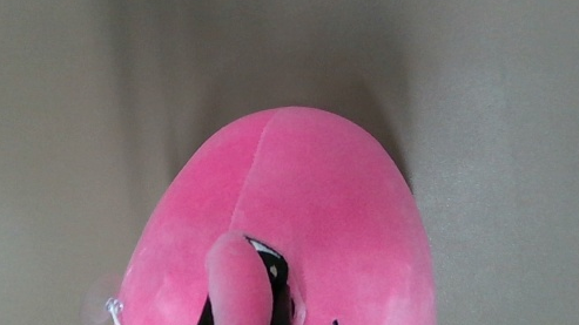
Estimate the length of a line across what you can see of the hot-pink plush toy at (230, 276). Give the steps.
Actual span ~ 14.4 cm
Endpoints: (118, 316), (417, 210)
Span in the image = sqrt((417 - 118)**2 + (316 - 210)**2) = 317 px
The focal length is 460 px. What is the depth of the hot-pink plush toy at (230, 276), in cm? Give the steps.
Distance from the camera = focal length * actual span / span in the image = 460 * 14.4 / 317 = 20.9 cm
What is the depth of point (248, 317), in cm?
12.9
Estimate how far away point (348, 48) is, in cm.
28.6
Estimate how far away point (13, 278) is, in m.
0.375
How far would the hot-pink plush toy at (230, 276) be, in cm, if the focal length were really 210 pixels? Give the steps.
Distance from the camera = focal length * actual span / span in the image = 210 * 14.4 / 317 = 9.5 cm
